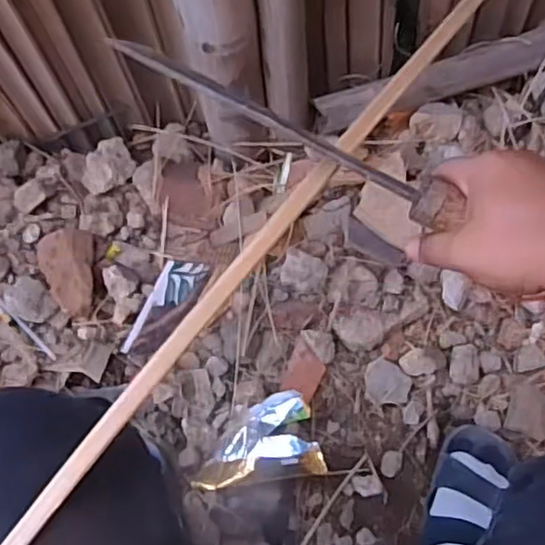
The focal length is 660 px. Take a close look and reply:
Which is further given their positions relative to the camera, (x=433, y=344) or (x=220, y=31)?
(x=433, y=344)

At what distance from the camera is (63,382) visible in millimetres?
766

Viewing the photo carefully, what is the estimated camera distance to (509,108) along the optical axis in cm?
82.8

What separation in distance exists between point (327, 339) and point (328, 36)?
341mm

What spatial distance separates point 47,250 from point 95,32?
0.245 meters

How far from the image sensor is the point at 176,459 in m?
0.751

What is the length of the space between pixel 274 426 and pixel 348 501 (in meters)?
0.128

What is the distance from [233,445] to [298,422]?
7.9 centimetres

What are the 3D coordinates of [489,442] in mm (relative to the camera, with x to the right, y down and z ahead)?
(249, 195, 734)

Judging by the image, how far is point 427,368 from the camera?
0.782 metres

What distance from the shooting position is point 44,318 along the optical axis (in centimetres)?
76.9

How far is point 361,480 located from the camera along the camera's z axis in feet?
2.441

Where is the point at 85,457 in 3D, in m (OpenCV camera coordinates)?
(-0.105, 0.104, 0.364)

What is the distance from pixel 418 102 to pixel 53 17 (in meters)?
0.413

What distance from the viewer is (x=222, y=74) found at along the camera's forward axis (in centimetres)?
69.0

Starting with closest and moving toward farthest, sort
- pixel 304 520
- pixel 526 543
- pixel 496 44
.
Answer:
pixel 526 543
pixel 304 520
pixel 496 44

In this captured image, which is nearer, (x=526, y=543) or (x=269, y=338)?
(x=526, y=543)

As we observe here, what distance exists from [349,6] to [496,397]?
0.469 m

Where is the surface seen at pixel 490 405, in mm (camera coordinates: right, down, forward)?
(260, 159, 768)

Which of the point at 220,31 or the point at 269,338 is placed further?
the point at 269,338

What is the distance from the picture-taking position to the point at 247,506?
728 mm

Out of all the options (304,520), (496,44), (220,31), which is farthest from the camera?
(496,44)

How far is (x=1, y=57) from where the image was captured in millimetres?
724
